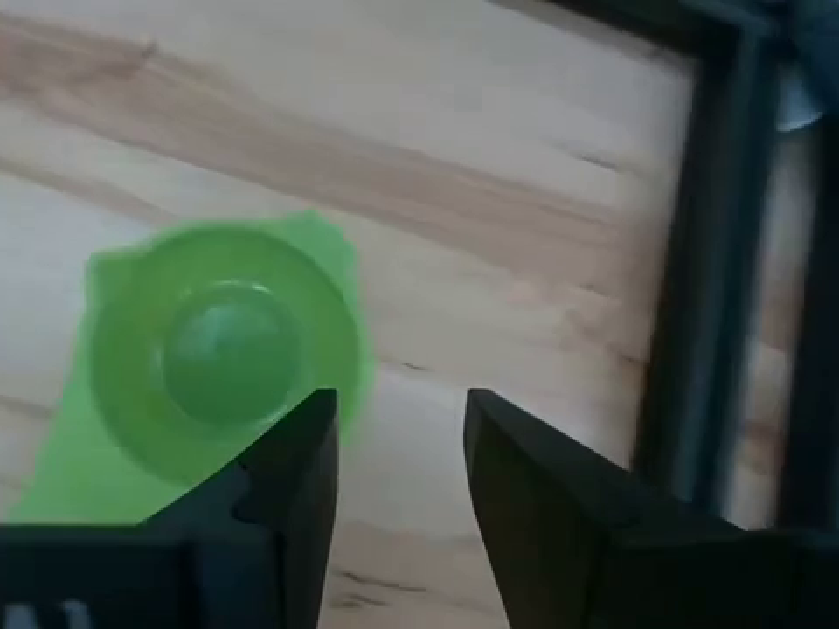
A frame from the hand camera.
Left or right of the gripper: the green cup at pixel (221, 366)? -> left
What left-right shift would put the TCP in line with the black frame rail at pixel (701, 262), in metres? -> right 0.104 metres
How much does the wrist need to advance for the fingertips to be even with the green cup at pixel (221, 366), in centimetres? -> 4.4 centimetres
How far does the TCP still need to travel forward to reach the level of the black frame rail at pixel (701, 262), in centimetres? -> 8.3 centimetres
